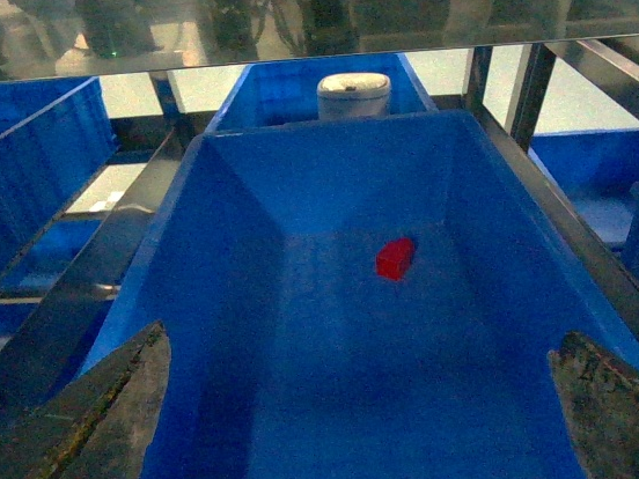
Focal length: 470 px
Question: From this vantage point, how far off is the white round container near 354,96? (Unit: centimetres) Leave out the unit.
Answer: 80.7

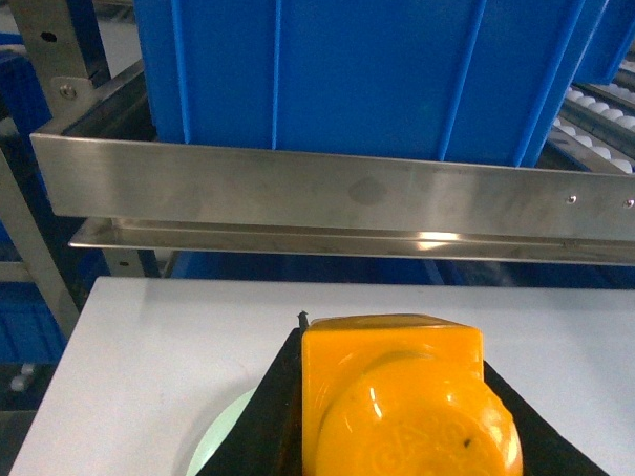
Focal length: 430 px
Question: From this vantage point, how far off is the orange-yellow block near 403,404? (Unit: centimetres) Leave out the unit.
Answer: 6.0

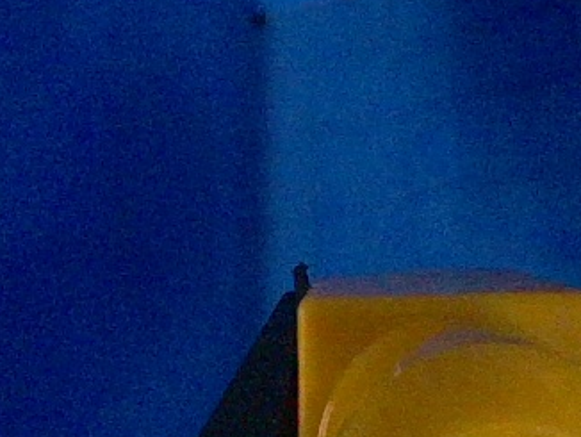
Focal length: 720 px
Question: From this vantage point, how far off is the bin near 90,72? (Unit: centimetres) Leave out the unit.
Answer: 21.6

